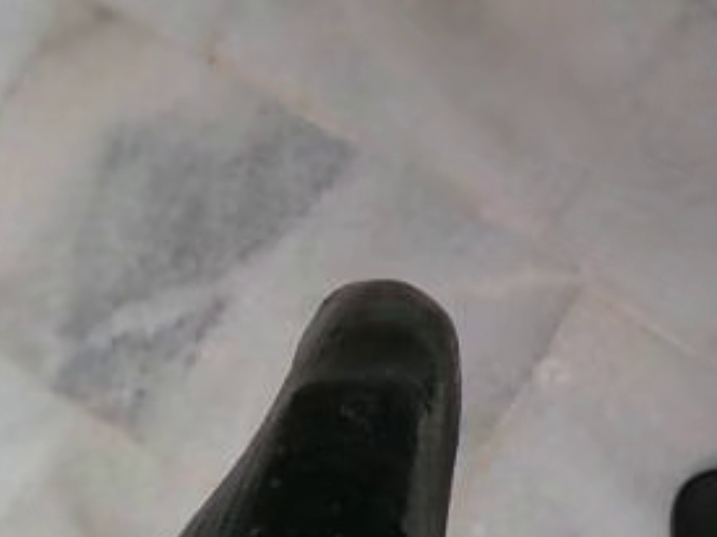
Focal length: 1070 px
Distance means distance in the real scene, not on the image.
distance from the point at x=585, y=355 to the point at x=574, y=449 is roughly 6 centimeters
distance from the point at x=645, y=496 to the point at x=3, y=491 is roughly 44 centimeters
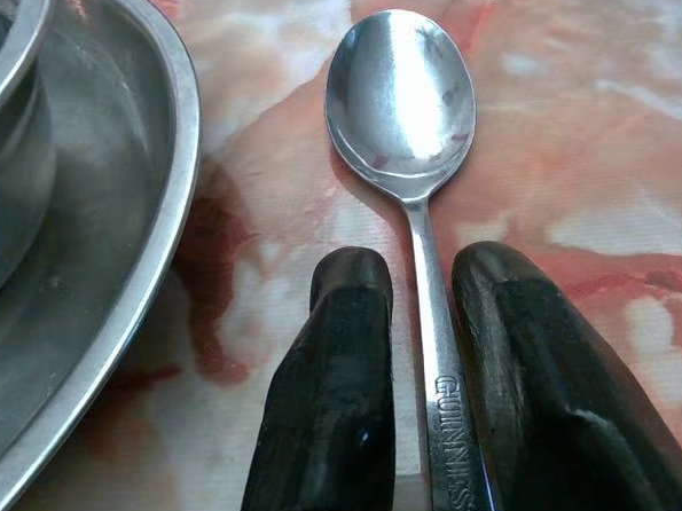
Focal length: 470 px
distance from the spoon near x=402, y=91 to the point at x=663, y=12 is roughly 9 centimeters
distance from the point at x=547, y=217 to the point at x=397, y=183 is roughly 4 centimeters
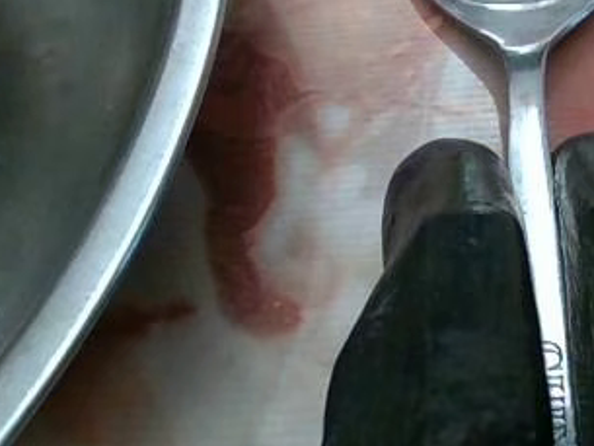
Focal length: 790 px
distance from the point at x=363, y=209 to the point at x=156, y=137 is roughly 3 centimeters
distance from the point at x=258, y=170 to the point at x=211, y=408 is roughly 3 centimeters
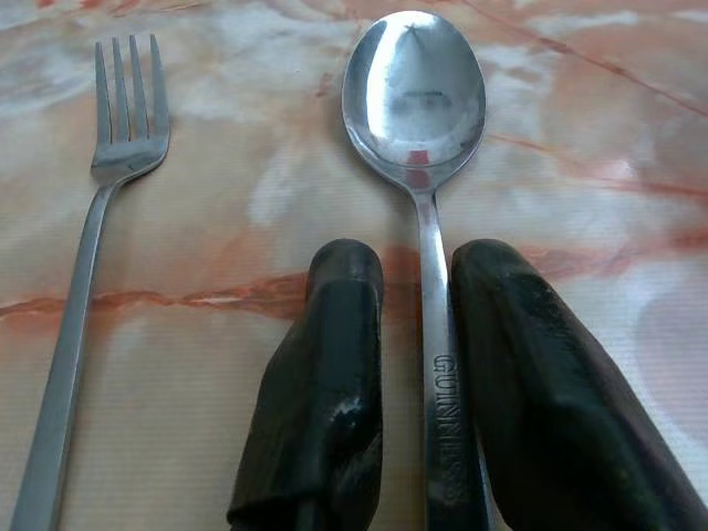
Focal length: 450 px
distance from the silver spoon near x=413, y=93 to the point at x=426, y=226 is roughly 5 centimeters
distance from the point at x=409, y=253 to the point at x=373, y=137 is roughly 4 centimeters
